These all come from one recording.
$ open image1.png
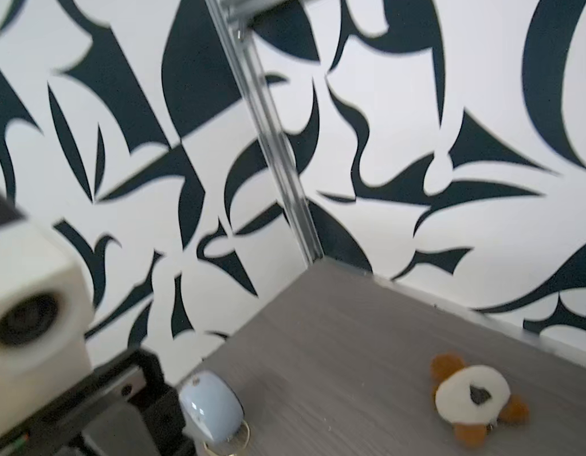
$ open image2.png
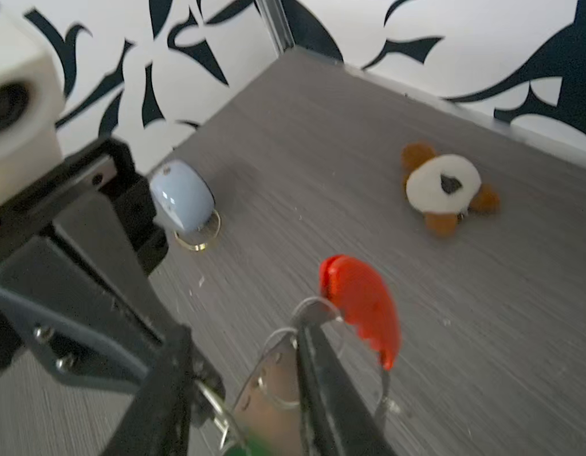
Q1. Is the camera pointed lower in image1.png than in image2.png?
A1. No.

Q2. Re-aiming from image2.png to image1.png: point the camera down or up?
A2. Up.

